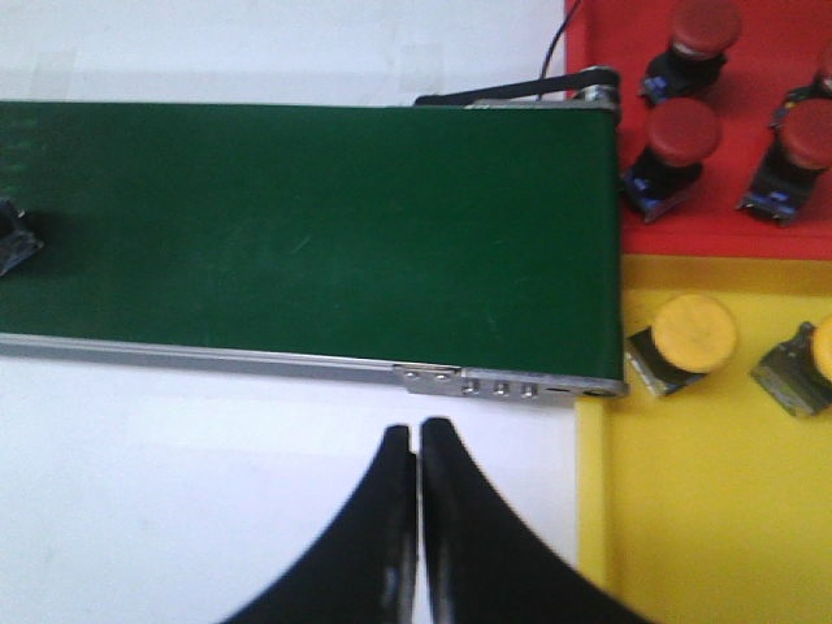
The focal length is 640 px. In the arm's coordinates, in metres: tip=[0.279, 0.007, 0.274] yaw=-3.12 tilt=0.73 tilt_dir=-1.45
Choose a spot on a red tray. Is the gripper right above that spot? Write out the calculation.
Red tray: pixel (619, 33)
Spot straight below the gripper: (472, 521)
Gap right in the picture ≈ 0.118 m
Gap up in the picture ≈ 0.314 m
Picture right, in the arm's axes = (cos(yaw), sin(yaw)) = (cos(-3.12), sin(-3.12)) = (-1.000, -0.022)
Picture up, in the arm's axes = (-sin(yaw), cos(yaw)) = (0.022, -1.000)
Move = gap right × picture right + gap up × picture up = 0.118 × (-1.000, -0.022) + 0.314 × (0.022, -1.000) = (-0.111, -0.317) m
Target = tip + move = (0.279, 0.007) + (-0.111, -0.317) = (0.168, -0.310) m
Distance to move = √((-0.111)² + (-0.317)²) = 0.336 m
Lined up (within 0.02 m)? 0.336 ≥ 0.02, so no
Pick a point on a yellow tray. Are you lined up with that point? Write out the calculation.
Yellow tray: pixel (706, 484)
Spot straight below the gripper: (472, 521)
Gap right in the picture ≈ 0.126 m
Gap up in the picture ≈ 0.016 m
Picture right, in the arm's axes = (cos(yaw), sin(yaw)) = (cos(-3.12), sin(-3.12)) = (-1.000, -0.022)
Picture up, in the arm's axes = (-sin(yaw), cos(yaw)) = (0.022, -1.000)
Move = gap right × picture right + gap up × picture up = 0.126 × (-1.000, -0.022) + 0.016 × (0.022, -1.000) = (-0.126, -0.019) m
Target = tip + move = (0.279, 0.007) + (-0.126, -0.019) = (0.153, -0.012) m
Distance to move = √((-0.126)² + (-0.019)²) = 0.127 m
Lined up (within 0.02 m)? 0.127 ≥ 0.02, so no
